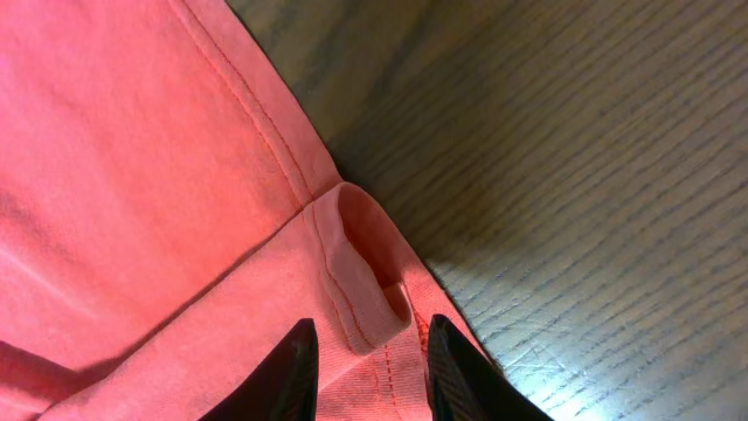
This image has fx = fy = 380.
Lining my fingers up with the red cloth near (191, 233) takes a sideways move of 2.8 in left.
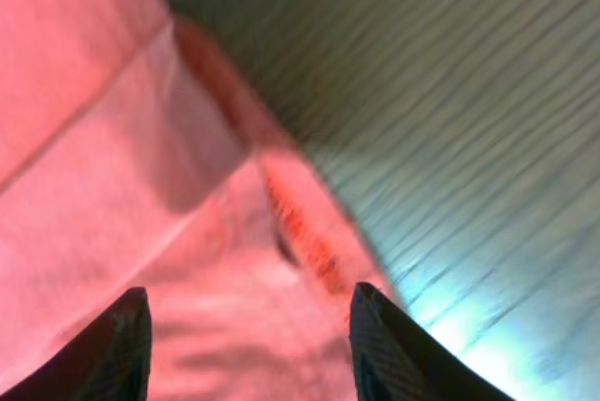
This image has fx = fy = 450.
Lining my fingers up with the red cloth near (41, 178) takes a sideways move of 2.9 in left.
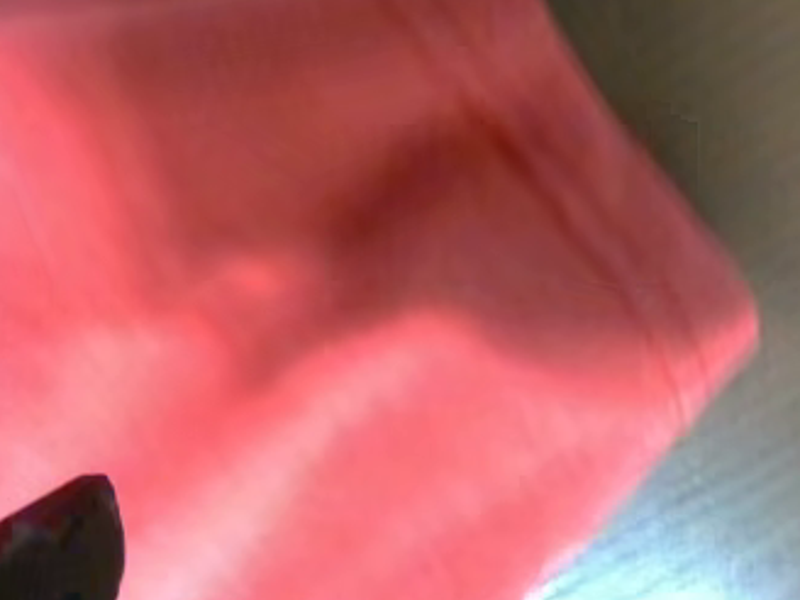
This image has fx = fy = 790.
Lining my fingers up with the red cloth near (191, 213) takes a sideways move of 2.0 in left.
